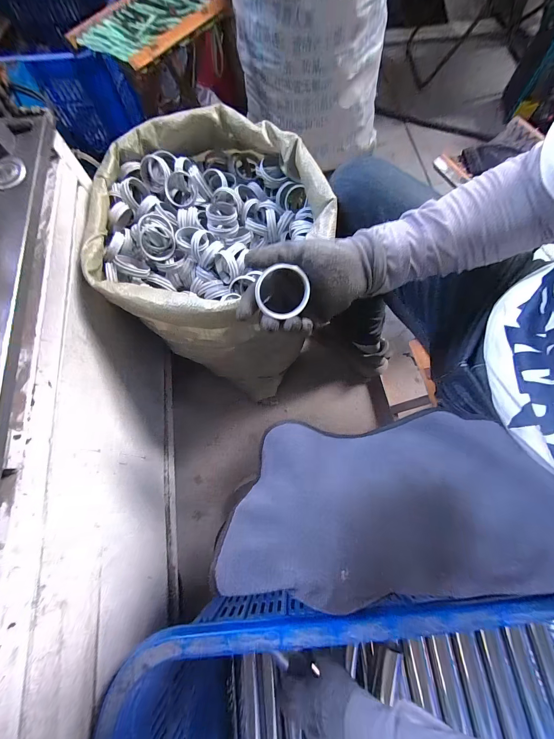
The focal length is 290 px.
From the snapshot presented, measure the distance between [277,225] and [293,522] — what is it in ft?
1.64

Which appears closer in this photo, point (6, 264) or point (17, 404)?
point (17, 404)

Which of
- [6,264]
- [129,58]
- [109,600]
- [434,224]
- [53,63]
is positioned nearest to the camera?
[434,224]

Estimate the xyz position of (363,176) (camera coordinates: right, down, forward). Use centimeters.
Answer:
(13.4, -29.7, 44.2)

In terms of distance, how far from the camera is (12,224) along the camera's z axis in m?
0.38

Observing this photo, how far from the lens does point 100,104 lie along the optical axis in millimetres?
839

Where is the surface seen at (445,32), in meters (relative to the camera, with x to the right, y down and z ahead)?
(0.713, -1.422, 1.210)

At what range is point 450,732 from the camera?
1.121ft

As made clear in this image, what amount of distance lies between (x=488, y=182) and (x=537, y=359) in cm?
20.7

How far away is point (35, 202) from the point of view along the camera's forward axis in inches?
15.71

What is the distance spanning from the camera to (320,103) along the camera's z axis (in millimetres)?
800

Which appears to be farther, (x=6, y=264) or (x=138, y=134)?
(x=138, y=134)

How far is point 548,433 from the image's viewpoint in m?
0.27

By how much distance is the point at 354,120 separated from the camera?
0.87 m

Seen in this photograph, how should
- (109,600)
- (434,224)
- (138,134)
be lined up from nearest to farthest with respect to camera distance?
(434,224) → (109,600) → (138,134)

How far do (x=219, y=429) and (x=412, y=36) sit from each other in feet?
5.77

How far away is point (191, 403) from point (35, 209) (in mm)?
507

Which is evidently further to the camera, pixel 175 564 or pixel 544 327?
pixel 175 564

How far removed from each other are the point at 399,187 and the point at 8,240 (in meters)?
0.55

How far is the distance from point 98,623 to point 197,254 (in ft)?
1.86

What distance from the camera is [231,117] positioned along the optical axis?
20.33 inches

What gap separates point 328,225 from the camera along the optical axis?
45.1 centimetres

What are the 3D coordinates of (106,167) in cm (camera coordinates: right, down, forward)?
(-30.0, -35.5, 50.4)
